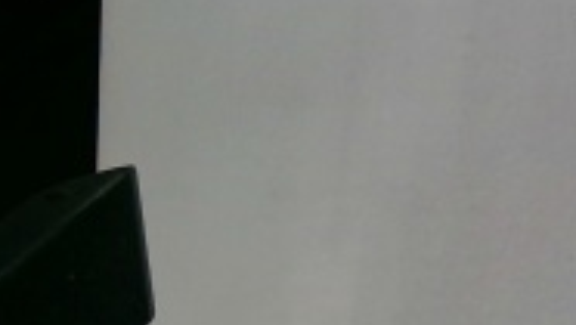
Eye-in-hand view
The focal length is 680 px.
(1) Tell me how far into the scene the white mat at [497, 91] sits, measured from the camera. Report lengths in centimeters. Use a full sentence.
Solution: Relative to the camera, the white mat at [497, 91] sits at a depth of 25.3 centimeters.
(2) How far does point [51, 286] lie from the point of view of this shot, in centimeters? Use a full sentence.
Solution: The distance between the lens and point [51, 286] is 7.7 centimeters.
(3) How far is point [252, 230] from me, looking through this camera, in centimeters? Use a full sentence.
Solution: In this image, the depth of point [252, 230] is roughly 26.6 centimeters.
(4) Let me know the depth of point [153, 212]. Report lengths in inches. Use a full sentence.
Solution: Point [153, 212] has a depth from the camera of 10.6 inches.
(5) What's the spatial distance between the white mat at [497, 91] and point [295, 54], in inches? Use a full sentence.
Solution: A straight line from the white mat at [497, 91] to point [295, 54] would be 3.1 inches long.
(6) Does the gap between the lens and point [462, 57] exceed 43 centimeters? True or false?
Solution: false
